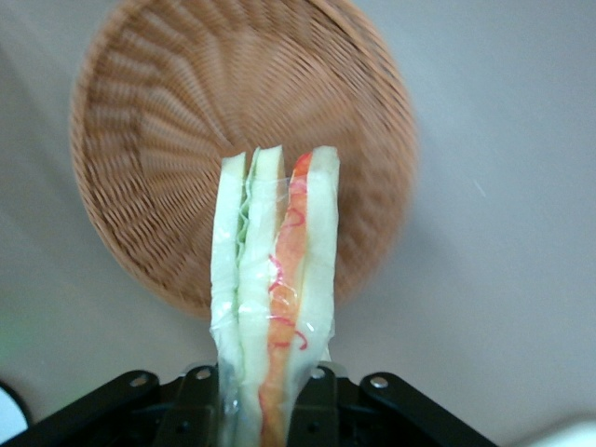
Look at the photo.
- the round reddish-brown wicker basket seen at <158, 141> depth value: 34.2 centimeters
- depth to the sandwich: 12.2 centimeters
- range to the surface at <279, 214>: 13.6 centimeters
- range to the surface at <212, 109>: 32.7 centimeters
